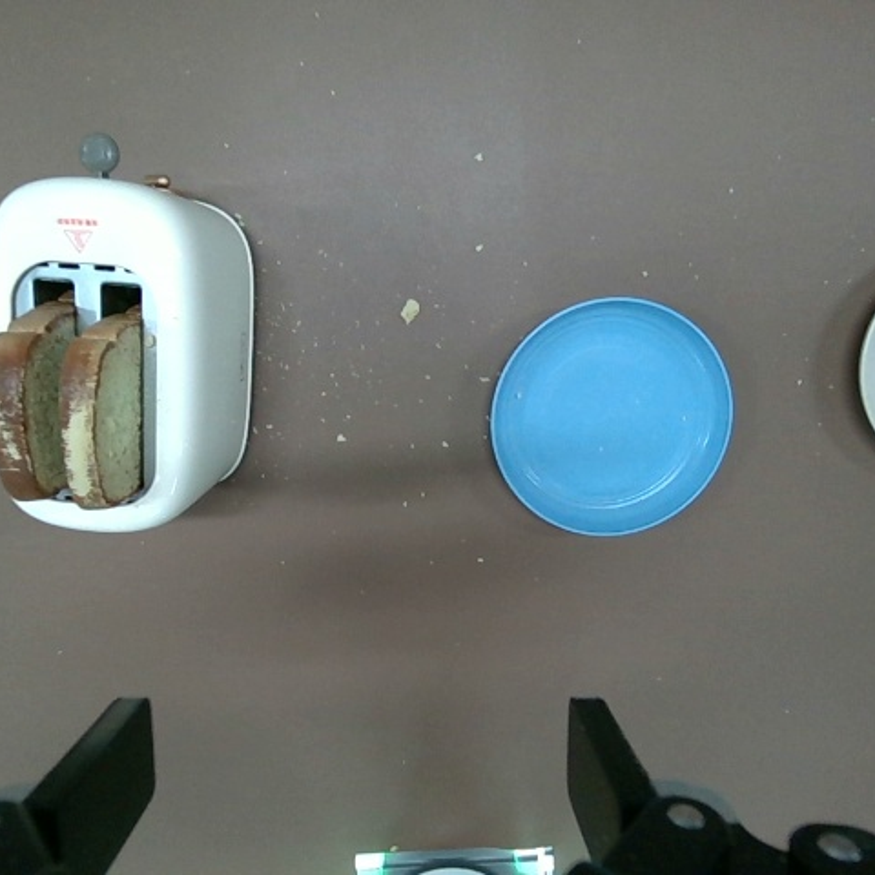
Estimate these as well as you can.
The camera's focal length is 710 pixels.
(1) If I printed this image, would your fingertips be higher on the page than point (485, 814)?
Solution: yes
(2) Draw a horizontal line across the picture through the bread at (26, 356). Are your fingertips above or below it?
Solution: below
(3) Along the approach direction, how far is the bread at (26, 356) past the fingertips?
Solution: 21.3 cm
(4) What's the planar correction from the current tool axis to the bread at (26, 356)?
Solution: left 19.0 cm, then up 9.1 cm
